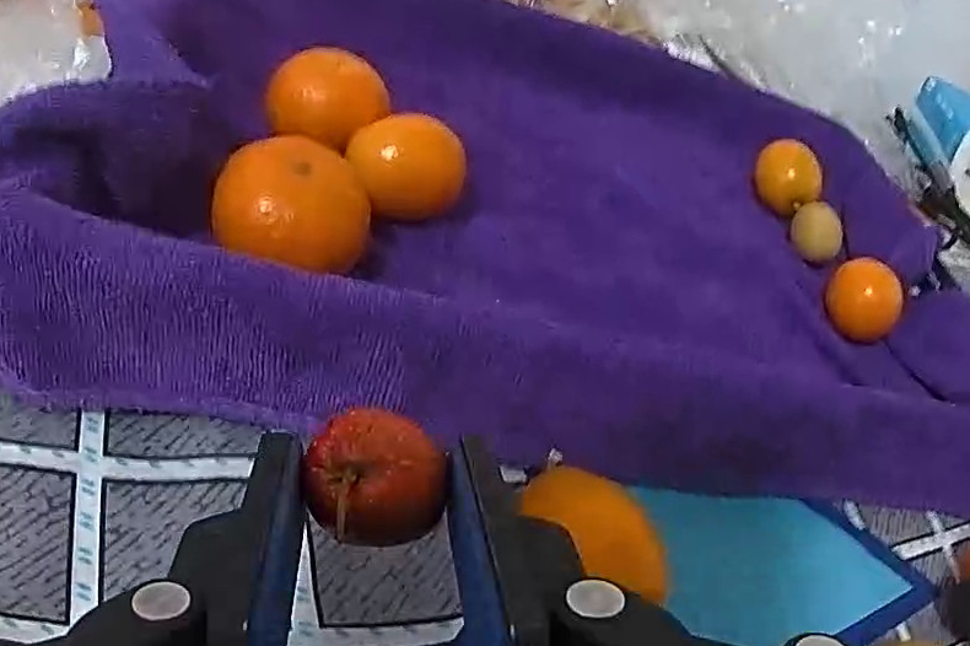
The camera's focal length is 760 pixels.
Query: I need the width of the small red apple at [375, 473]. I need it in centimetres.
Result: 2.1 centimetres.
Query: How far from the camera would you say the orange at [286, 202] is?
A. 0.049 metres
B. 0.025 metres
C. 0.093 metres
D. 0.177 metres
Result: D
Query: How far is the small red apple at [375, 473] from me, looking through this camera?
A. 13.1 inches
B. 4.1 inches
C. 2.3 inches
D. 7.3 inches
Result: B
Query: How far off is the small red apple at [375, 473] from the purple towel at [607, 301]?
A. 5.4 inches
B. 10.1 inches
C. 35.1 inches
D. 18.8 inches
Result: A
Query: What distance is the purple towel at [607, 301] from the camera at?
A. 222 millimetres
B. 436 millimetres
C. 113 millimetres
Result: A
